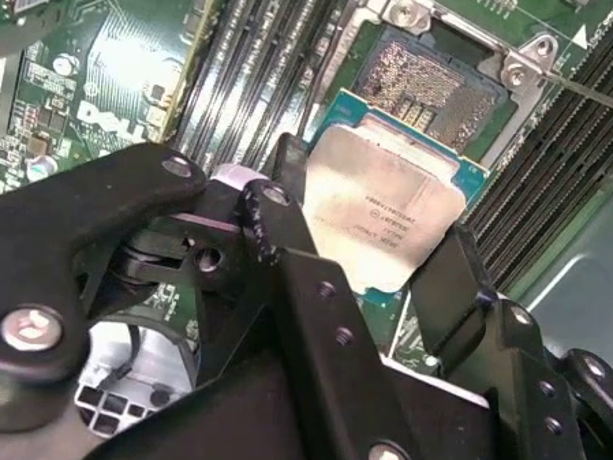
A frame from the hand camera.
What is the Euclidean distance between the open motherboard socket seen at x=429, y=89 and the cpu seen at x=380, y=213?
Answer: 6.9cm
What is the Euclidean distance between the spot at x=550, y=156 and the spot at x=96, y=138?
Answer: 17.8cm
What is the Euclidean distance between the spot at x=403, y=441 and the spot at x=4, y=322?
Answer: 4.9cm
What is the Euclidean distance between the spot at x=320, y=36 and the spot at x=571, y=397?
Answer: 14.2cm
